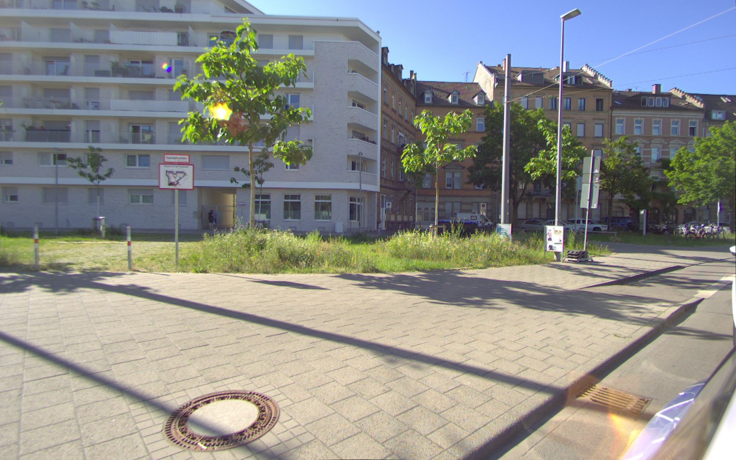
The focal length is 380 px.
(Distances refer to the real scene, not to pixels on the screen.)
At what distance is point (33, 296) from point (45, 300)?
45 cm

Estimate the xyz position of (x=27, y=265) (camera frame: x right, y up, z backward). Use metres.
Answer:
(-7.54, -0.87, -8.54)

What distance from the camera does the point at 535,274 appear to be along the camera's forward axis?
9968mm

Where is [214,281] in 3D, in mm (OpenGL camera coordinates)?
(-2852, -1036, -7301)

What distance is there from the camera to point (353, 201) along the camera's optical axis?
36443 mm

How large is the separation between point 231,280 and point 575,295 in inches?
265

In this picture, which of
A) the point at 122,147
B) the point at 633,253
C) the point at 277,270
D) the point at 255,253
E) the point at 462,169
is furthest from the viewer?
the point at 462,169

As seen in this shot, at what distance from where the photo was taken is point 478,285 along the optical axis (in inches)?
310

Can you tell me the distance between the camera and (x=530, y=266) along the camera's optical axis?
36.9ft

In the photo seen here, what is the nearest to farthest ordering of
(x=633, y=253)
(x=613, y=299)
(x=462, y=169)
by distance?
1. (x=613, y=299)
2. (x=633, y=253)
3. (x=462, y=169)

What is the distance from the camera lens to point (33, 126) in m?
33.3

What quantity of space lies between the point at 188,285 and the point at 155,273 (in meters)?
1.62

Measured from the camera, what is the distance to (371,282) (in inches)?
309

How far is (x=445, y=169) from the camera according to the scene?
49.7 meters

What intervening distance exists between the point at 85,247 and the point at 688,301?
58.0 feet

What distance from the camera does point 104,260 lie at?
1013 cm

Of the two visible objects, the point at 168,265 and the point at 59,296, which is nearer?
the point at 59,296

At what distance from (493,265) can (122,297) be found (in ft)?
30.2

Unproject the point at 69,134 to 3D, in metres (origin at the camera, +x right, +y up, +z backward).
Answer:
(-25.29, 7.59, -32.81)

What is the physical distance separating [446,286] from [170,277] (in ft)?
18.2

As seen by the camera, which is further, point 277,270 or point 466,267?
point 466,267

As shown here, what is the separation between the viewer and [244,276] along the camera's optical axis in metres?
8.06
